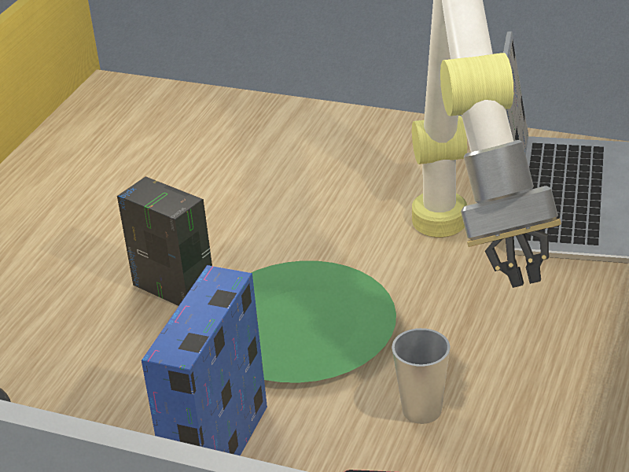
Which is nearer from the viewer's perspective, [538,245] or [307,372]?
[307,372]

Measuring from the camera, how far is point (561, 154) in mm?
2019

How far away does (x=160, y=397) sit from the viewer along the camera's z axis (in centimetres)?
140.1

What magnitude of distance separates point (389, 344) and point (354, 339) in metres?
0.046

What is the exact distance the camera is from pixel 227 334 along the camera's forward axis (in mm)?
1446

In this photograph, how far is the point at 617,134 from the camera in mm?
3629

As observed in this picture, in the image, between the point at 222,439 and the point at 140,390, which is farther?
the point at 140,390

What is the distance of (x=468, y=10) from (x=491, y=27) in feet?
9.201

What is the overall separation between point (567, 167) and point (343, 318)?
483mm

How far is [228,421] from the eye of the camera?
4.892 feet

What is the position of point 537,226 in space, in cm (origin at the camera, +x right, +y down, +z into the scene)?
(24.2, -1.0, 140.1)

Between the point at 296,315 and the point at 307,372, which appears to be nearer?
the point at 307,372

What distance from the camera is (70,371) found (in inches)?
66.59

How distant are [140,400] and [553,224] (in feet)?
1.904

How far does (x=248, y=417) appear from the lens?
155.2 cm

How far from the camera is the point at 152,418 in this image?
142.6 cm

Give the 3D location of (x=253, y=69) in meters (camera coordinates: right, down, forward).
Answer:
(-0.192, -0.524, 4.072)
